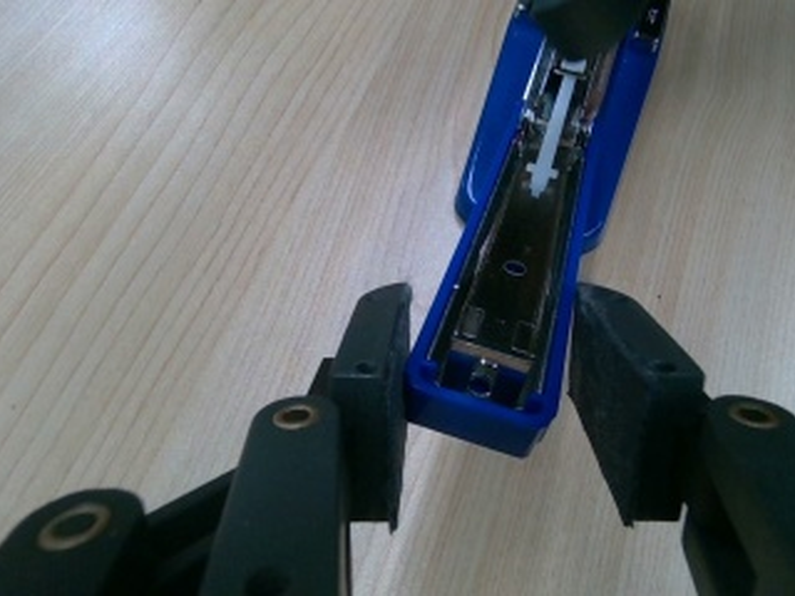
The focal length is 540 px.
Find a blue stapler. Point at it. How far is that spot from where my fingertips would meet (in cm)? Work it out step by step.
Where the fingertips would meet: pixel (461, 274), depth ≈ 10.8 cm
Blue stapler: pixel (570, 83), depth ≈ 15.3 cm
Ahead = object depth - fingertip depth = 15.3 - 10.8 = 4.5 cm
Right of the fingertips ≈ 3.3 cm
Down from the fingertips ≈ -5.7 cm
Straight-line distance = √(ahead² + right² + down²) = √(4.5² + 3.3² + (-5.7)²) = 8.0 cm
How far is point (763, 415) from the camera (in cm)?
6.7
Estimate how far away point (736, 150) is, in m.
0.191
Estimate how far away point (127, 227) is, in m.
0.182
